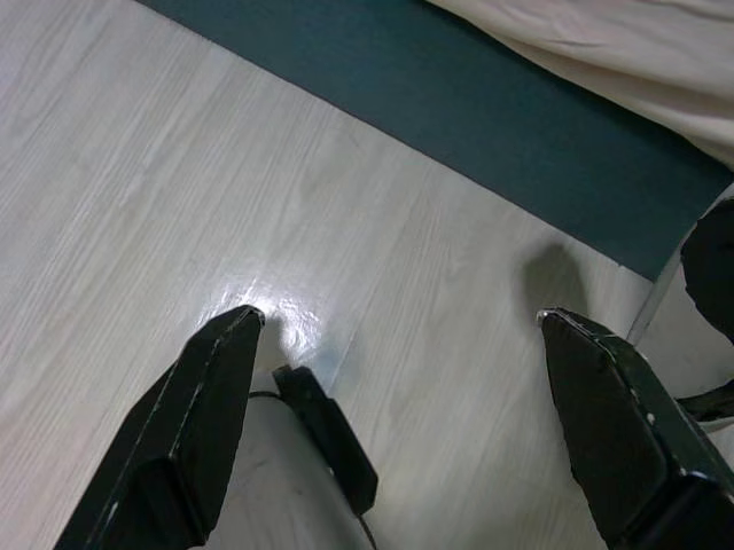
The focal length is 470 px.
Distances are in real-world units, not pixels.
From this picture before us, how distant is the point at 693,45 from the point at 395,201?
0.294 m

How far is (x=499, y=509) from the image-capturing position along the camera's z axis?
0.495 metres

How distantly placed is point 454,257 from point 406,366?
134 millimetres

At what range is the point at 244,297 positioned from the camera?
1.533ft

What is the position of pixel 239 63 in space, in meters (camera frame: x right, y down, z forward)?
(-0.139, -0.221, 0.489)

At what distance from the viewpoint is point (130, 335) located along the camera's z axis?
436mm

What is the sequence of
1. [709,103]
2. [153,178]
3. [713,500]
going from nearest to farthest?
1. [713,500]
2. [709,103]
3. [153,178]

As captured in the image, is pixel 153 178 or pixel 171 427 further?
pixel 153 178

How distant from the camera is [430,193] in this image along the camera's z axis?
0.531m

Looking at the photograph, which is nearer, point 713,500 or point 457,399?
point 713,500

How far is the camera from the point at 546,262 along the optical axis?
555 mm

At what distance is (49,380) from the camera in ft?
1.357

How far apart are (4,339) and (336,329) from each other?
0.981ft

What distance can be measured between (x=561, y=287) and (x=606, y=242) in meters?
0.083

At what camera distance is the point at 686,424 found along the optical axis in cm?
6.9

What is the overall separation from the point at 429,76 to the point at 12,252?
16.78 inches

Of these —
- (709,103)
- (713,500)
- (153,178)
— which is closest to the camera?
(713,500)

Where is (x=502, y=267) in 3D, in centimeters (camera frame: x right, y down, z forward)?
(15.4, -0.5, 54.0)

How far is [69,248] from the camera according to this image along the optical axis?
16.95 inches

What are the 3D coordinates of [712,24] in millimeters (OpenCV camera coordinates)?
(206, -149, 279)

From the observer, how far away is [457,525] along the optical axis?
19.06 inches

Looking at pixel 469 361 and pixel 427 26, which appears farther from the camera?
pixel 469 361

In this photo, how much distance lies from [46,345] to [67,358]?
0.021 meters
